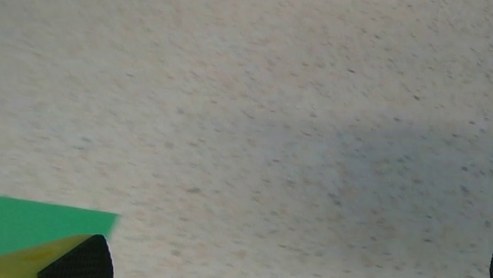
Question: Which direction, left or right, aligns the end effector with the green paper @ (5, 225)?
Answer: left

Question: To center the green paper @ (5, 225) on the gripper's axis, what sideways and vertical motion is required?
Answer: 20.9 centimeters left, then 12.8 centimeters down

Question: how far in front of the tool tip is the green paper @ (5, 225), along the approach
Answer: approx. 14.6 centimeters

